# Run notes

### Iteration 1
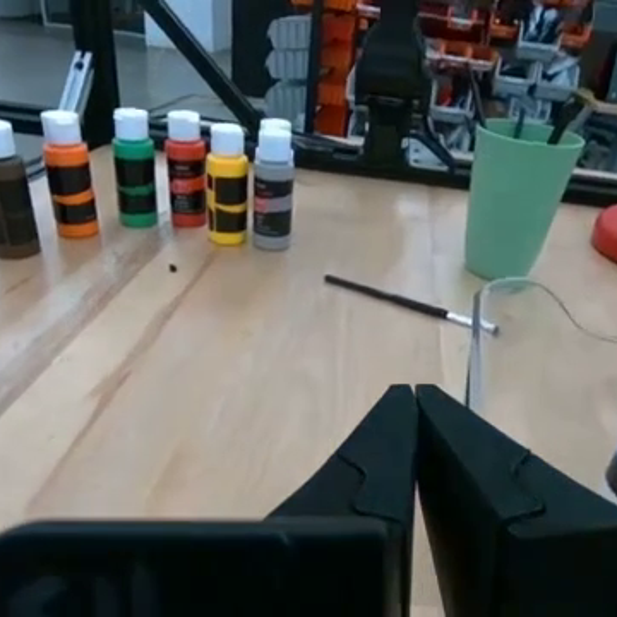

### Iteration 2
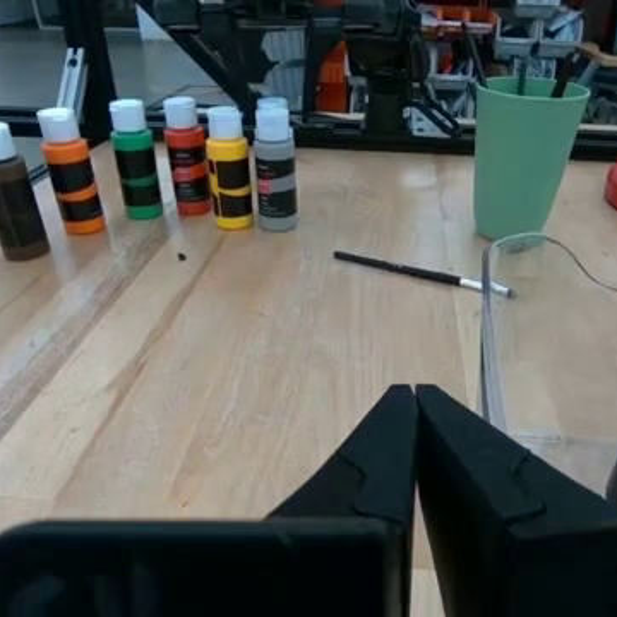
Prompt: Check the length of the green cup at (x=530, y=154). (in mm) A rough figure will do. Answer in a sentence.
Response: It's about 125 mm long.

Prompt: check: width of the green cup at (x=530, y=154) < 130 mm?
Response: Yes.

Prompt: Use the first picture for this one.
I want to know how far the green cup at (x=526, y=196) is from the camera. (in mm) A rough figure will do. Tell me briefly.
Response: Roughly 441 mm.

